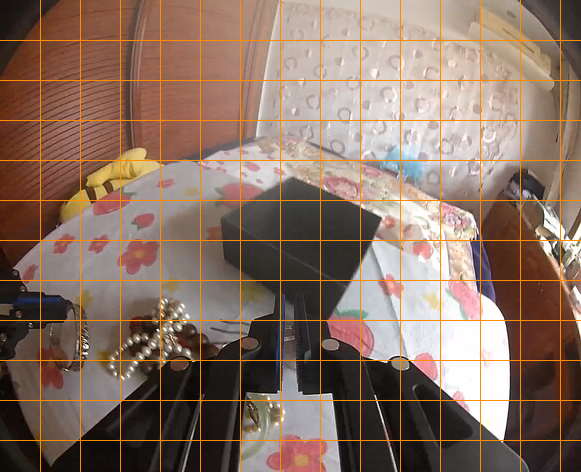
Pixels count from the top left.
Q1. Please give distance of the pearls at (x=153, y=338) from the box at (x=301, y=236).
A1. Around 19.6 centimetres.

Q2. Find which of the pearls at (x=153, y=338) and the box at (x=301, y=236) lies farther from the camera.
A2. The box.

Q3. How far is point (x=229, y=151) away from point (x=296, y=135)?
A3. Around 127.4 centimetres.

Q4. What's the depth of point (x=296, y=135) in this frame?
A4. Around 202.1 centimetres.

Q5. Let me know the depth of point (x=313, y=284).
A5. Around 17.5 centimetres.

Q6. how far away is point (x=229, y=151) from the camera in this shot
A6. Around 97.2 centimetres.

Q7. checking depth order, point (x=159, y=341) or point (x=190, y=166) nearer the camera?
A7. Point (x=159, y=341).

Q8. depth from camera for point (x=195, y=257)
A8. Around 23.1 centimetres.

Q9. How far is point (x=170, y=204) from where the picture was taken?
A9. Around 29.4 centimetres.

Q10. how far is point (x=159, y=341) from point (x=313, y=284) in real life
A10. Around 13.1 centimetres.

